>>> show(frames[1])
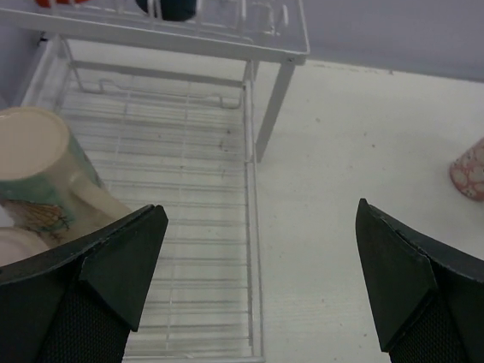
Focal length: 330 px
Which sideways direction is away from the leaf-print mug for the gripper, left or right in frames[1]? right
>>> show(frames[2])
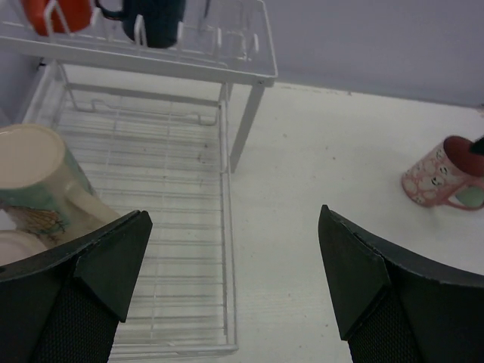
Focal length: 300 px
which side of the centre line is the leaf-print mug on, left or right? left
